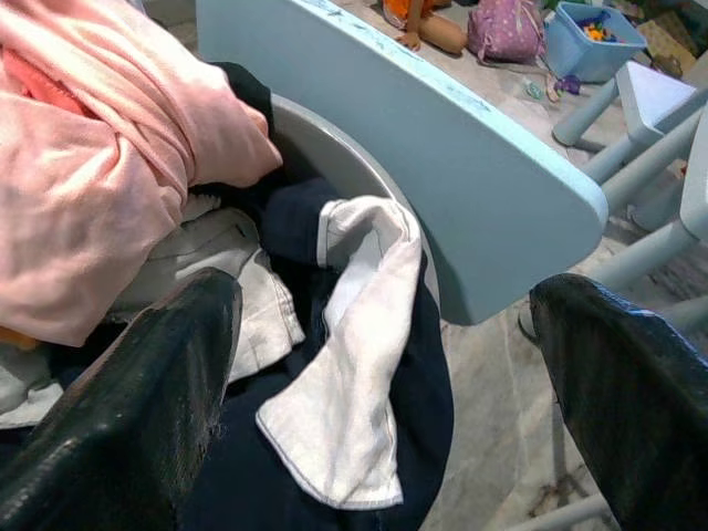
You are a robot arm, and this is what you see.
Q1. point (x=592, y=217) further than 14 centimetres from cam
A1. yes

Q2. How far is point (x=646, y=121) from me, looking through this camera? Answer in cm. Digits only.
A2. 104.3

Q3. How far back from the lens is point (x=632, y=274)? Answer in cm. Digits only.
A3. 75.7

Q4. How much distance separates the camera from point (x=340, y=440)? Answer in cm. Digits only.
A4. 19.5

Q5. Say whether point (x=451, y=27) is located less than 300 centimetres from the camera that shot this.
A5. yes

